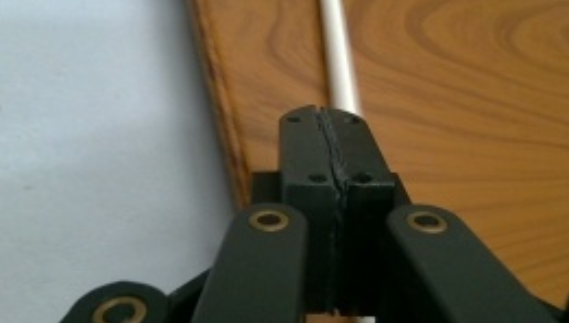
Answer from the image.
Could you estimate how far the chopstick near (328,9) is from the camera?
14.4 centimeters

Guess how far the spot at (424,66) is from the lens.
15.7 centimeters

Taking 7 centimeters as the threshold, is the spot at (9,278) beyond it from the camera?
yes

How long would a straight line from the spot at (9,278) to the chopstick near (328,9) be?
11.0 centimeters

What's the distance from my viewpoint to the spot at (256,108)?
12.1 centimeters

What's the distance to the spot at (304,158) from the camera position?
8.5 centimeters

